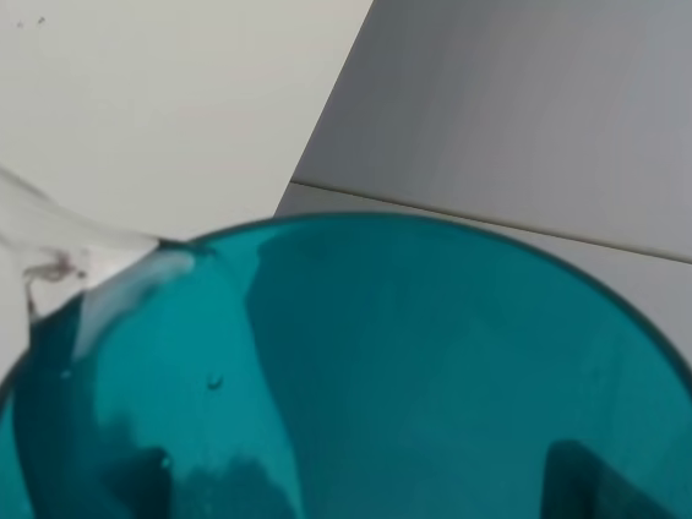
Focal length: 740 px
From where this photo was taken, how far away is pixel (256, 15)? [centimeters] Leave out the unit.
35.0
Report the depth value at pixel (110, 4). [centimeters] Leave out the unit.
27.2
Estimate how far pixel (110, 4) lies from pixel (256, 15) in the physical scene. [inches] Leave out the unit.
3.6
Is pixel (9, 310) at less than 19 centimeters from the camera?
No
